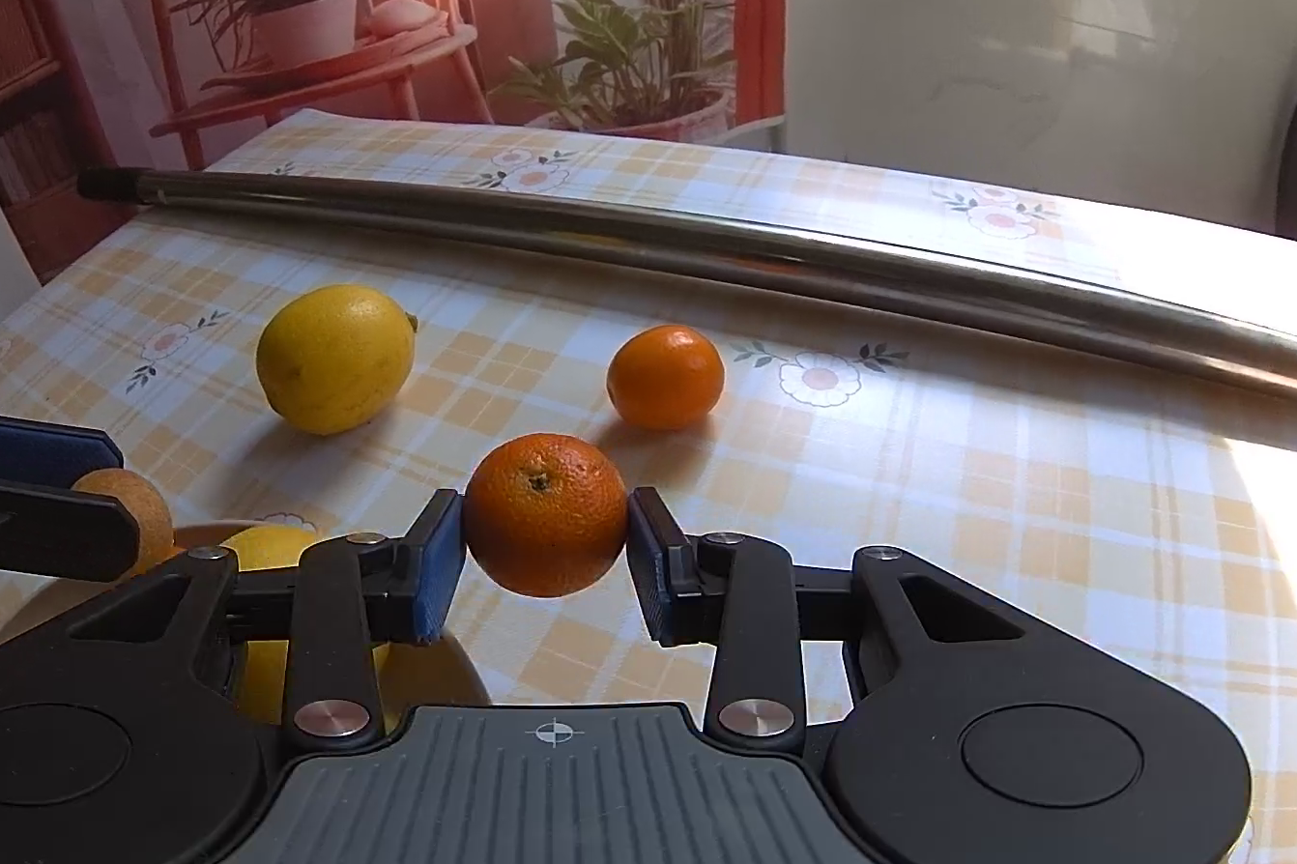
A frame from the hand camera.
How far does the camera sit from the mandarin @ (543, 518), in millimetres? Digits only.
133

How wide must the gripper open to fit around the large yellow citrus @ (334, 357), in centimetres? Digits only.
5.3

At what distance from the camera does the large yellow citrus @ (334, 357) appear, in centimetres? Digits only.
24.8

